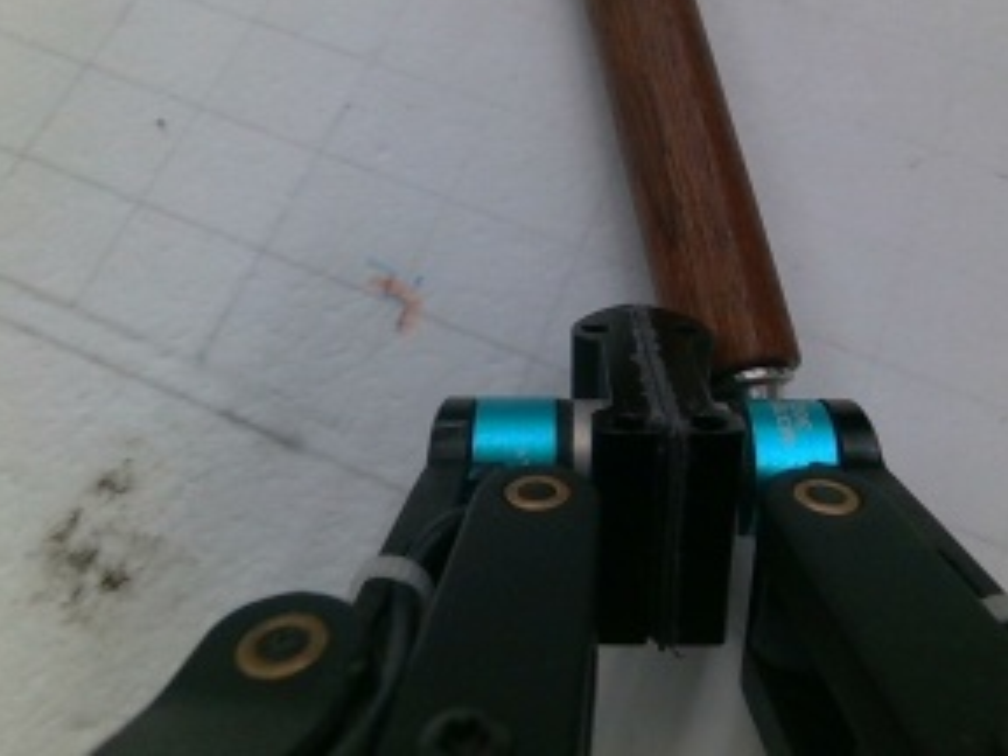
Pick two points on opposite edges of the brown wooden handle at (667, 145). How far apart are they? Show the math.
Real size ≈ 1.6 cm
Endpoints: (627, 158), (731, 127)
Apparent size = sqrt((731 - 627)^2 + (158 - 127)^2) = 109 px
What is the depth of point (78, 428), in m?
0.113
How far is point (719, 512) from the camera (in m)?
0.075
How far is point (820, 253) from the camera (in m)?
0.121
